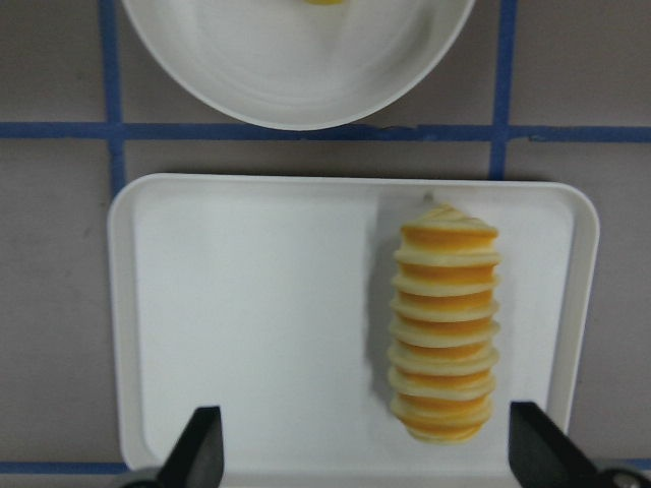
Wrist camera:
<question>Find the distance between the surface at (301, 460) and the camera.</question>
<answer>Around 13.5 inches.</answer>
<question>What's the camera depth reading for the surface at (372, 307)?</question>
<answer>Around 12.5 inches.</answer>
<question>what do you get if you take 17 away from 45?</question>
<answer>you get 28.</answer>
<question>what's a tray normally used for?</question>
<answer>it's used for holding or carrying things like food.</answer>
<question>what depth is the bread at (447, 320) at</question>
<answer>Around 10.6 inches.</answer>
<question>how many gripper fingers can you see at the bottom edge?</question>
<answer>there are two of them.</answer>
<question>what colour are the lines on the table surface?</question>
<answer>dark blue</answer>
